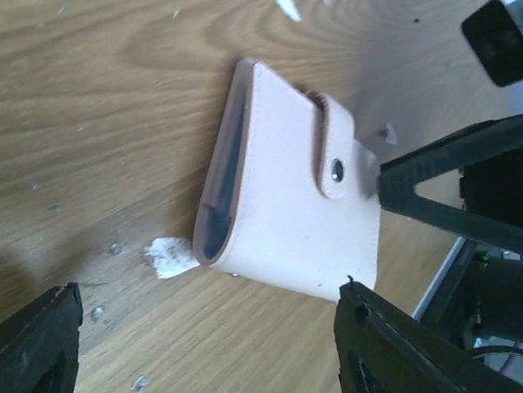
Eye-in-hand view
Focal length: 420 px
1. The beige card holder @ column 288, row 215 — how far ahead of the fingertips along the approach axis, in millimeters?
approximately 56 mm
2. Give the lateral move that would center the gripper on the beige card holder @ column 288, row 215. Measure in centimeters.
3.0 cm to the right
